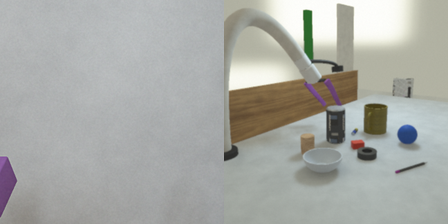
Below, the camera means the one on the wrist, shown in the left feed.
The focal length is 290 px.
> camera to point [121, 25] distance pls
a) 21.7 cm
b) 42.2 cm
a
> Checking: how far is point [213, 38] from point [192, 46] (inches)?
0.7 in
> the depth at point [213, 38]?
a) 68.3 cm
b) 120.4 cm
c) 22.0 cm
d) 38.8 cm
c
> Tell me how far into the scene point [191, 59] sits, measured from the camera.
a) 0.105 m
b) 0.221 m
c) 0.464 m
b
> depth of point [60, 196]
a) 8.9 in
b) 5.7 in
a
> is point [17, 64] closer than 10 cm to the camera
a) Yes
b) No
b
